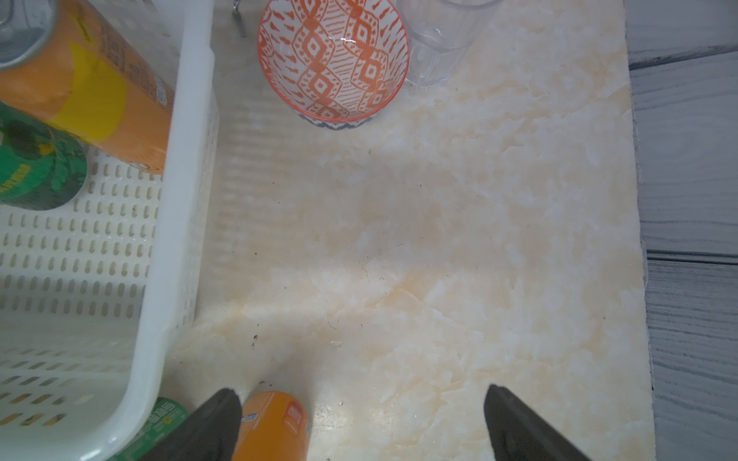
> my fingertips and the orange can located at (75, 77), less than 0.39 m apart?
yes
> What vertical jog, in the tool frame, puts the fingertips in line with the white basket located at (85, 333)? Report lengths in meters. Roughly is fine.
0.06 m down
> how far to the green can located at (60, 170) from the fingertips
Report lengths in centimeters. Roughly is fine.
27 cm
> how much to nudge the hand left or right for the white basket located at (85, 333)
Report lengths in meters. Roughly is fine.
0.22 m left
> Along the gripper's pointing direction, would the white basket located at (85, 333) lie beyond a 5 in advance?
no
